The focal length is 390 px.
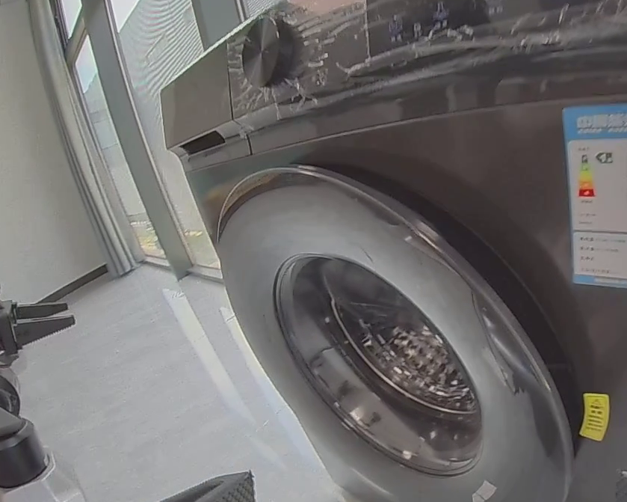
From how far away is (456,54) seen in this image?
0.20 meters

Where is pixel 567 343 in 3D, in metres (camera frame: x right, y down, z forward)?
(0.171, 0.063, 0.223)

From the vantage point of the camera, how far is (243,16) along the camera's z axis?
1326 millimetres

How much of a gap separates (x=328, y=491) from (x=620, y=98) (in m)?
0.89

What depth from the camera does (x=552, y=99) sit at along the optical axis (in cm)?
17.1

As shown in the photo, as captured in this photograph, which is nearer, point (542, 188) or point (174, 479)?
point (542, 188)

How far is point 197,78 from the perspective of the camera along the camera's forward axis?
432 mm

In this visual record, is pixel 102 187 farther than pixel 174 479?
Yes

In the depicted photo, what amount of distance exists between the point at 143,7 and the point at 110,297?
6.716 feet

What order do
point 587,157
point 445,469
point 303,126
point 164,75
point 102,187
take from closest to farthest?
point 587,157 → point 303,126 → point 445,469 → point 164,75 → point 102,187

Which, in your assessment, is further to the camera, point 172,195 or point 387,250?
point 172,195

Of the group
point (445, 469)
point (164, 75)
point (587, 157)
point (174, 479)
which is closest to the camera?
point (587, 157)

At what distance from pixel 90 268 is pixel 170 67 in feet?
7.93

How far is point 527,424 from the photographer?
0.23m

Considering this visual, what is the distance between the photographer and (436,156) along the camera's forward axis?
0.24 metres

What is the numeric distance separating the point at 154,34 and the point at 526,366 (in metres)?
2.16

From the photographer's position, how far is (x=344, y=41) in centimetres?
25.5

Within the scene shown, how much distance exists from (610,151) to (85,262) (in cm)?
403.7

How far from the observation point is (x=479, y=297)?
8.33 inches

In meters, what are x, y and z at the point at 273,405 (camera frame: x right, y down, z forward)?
(-0.135, 0.454, 1.139)

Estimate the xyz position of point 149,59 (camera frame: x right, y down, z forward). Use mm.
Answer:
(-886, -976, 1941)

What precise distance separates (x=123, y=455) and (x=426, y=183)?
1332 mm

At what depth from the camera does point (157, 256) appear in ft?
10.61
